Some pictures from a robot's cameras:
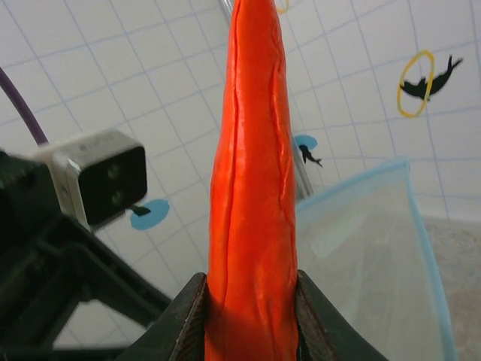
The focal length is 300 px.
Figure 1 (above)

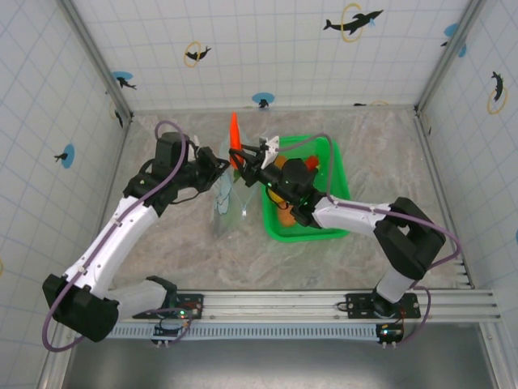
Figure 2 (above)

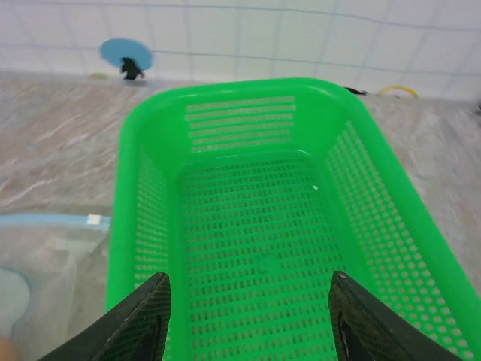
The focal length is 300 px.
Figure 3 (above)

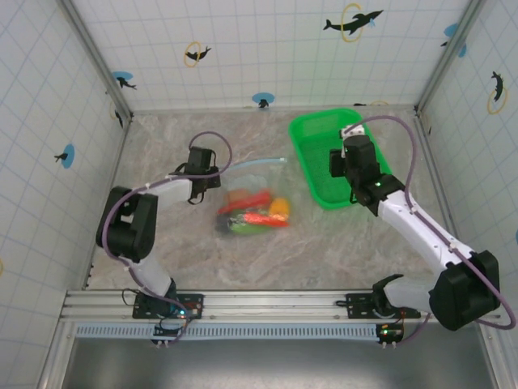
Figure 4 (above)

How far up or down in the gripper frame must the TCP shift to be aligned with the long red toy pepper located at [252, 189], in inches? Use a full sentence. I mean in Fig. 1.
Viewed through the wrist-mounted camera, the long red toy pepper located at [252, 189] is displaced vertically from the gripper's boresight by 1.5in up.
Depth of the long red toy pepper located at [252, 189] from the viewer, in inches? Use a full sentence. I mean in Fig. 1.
The long red toy pepper located at [252, 189] appears at a camera distance of 3.0in.
